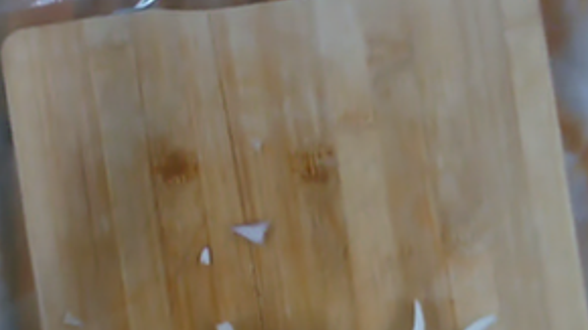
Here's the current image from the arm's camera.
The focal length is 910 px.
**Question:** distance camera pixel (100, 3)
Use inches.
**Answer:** 16.3 in

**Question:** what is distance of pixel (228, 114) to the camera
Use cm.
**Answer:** 40.3 cm

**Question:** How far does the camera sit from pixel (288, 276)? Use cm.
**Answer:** 40.0 cm

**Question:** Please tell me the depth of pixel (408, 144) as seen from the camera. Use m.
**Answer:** 0.409 m

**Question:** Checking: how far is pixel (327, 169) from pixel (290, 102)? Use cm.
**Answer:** 3.3 cm

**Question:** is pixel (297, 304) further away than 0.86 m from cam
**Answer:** No

